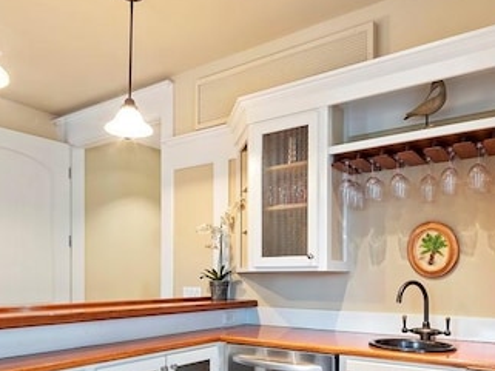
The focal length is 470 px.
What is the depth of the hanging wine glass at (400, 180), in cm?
244.5
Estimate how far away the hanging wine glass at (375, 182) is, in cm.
256.6
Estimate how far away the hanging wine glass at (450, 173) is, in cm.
226.2
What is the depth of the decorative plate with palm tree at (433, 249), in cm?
247.9
